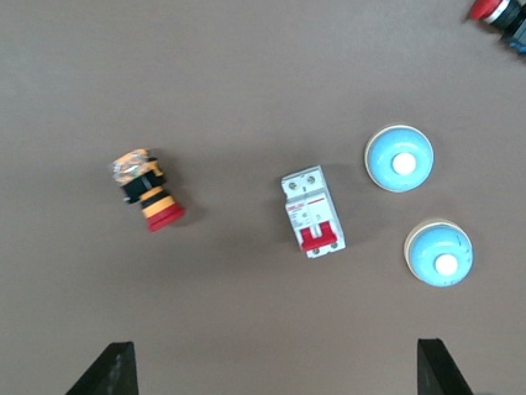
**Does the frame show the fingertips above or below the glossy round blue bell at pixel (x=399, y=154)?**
Below.

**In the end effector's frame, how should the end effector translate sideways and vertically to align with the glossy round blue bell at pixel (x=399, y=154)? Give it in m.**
Right by 0.094 meters, then up by 0.047 meters.

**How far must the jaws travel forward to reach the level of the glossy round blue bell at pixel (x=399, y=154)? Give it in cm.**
26.5 centimeters.

